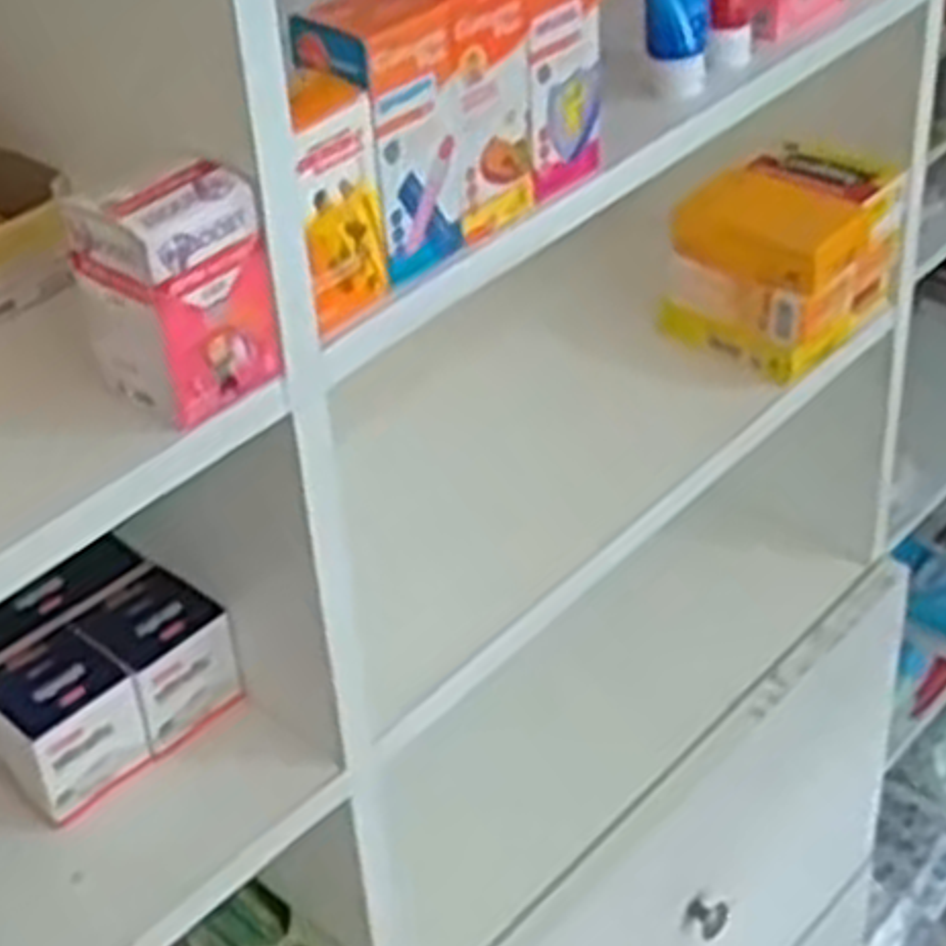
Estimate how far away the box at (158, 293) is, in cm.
59.6
